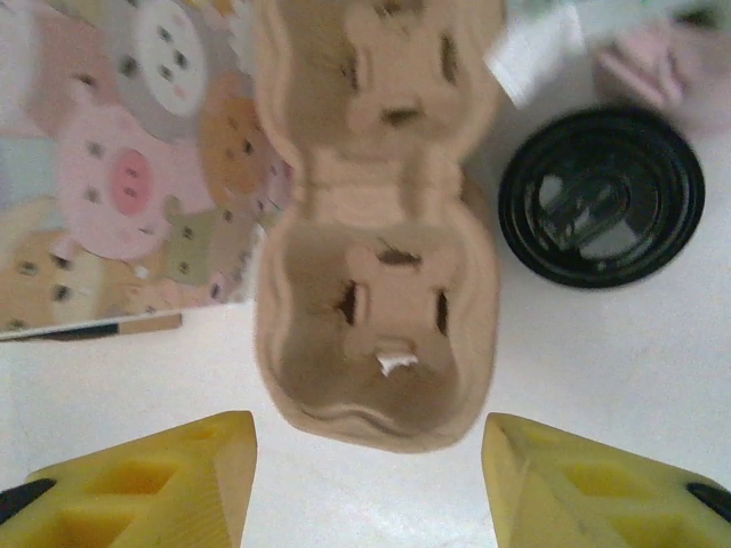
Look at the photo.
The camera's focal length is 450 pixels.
- Compared with the brown cup carrier, which side edge of the frame is the loose round black lid farther from, left or right? Return JSON.
- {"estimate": "left"}
- Nudging the loose round black lid sideways with fingers on its left side in the camera's view: toward the gripper or away from the gripper? Return JSON.
- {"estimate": "away from the gripper"}
- In image coordinates where y increases downward, which object has the bigger y value: the brown cup carrier or the loose round black lid? Return JSON.
- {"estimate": "the brown cup carrier"}
